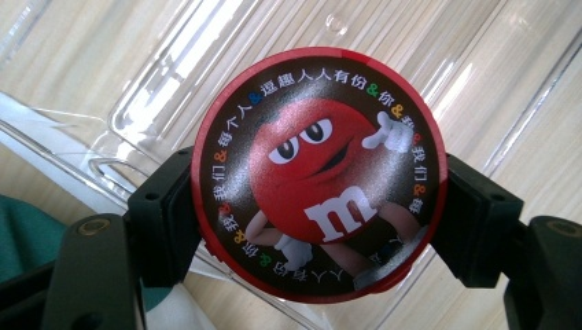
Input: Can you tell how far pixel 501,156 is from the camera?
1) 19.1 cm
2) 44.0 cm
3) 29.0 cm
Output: 1) 19.1 cm
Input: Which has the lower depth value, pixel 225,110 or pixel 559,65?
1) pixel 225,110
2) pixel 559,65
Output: 1) pixel 225,110
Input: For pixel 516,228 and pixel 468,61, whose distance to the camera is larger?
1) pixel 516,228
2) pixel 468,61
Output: 2) pixel 468,61
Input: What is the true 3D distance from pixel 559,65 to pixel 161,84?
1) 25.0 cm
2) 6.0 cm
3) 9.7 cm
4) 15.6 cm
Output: 1) 25.0 cm
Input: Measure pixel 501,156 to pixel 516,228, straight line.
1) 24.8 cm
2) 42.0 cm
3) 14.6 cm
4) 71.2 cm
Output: 3) 14.6 cm
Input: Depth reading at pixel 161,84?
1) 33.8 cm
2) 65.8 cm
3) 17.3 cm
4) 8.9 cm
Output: 3) 17.3 cm
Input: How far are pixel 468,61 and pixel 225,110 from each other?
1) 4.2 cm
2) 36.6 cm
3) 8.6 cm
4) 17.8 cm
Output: 4) 17.8 cm
